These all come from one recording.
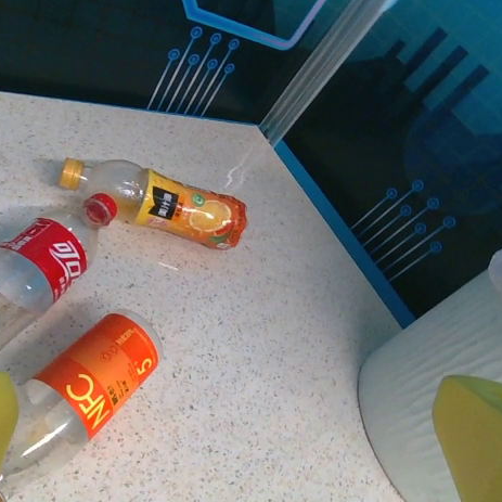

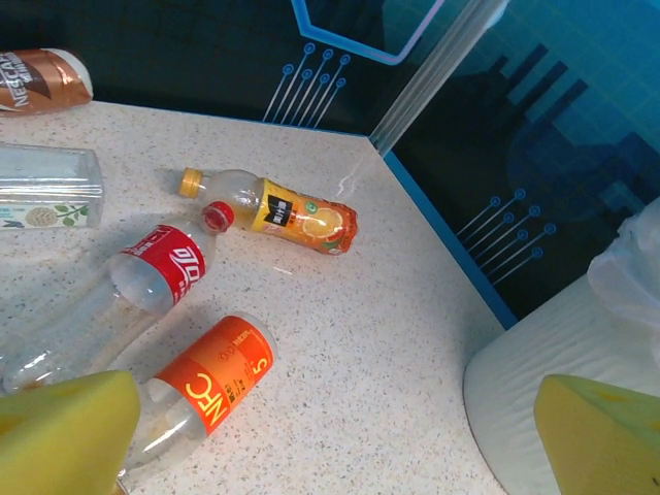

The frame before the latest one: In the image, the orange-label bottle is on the left.
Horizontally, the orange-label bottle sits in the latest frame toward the left.
